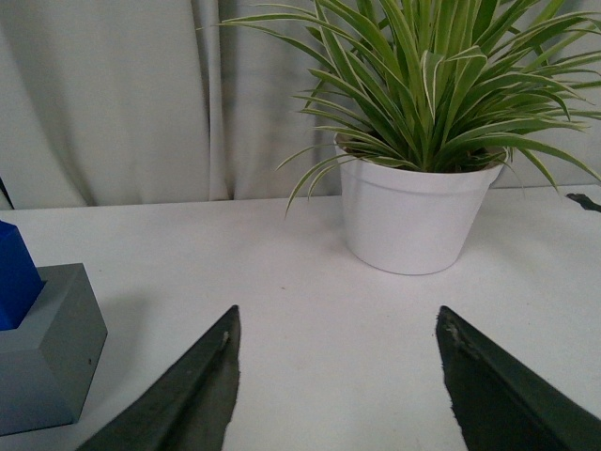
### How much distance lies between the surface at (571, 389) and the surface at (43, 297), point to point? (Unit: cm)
41.1cm

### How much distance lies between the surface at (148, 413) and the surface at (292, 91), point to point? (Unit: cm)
49.4cm

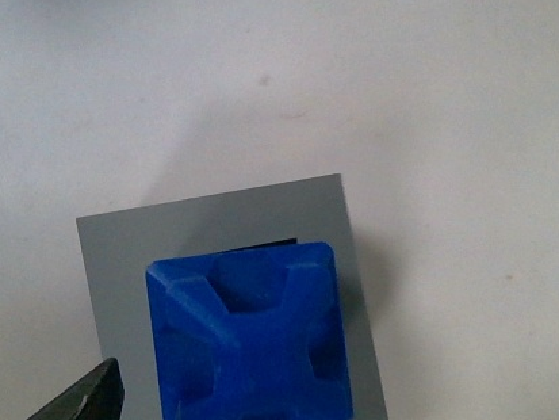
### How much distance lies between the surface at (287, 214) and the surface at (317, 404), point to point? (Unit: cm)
8.3cm

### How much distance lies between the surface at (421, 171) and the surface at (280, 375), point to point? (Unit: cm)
19.7cm

